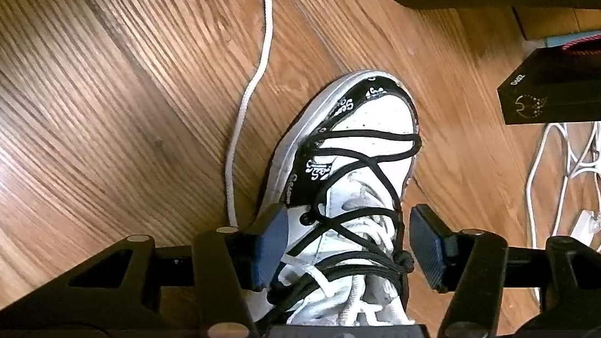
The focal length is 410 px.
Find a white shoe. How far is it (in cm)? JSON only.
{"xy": [340, 169], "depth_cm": 23.6}
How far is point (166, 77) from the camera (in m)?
0.230
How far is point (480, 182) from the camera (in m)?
0.471
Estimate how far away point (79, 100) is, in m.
0.194
